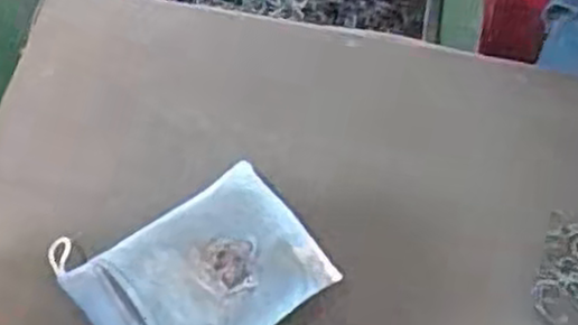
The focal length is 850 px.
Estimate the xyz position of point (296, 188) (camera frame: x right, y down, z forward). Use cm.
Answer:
(0.6, 2.1, 68.0)

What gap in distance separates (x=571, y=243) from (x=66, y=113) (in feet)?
1.396

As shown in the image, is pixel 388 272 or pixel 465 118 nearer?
pixel 388 272

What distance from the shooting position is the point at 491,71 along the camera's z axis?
763 millimetres

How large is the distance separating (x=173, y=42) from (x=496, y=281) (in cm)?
33.9

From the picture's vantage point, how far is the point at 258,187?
64.5 cm

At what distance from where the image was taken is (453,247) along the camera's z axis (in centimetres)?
66.2

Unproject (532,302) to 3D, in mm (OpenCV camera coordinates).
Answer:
(185, 106, 643)

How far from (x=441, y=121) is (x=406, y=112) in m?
0.031

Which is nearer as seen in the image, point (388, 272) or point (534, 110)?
point (388, 272)

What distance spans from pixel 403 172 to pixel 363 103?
0.074m

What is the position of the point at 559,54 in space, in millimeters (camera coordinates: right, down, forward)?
(296, -118, 940)

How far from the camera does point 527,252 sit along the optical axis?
2.177 ft

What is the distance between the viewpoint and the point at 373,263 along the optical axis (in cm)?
64.5

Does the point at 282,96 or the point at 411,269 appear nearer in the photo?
the point at 411,269

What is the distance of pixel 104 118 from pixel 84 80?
3.7 cm

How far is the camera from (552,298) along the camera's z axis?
2.114ft

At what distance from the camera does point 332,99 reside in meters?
0.731

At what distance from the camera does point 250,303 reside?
589mm

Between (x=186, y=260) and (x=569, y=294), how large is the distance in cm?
29.1

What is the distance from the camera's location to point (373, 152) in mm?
708
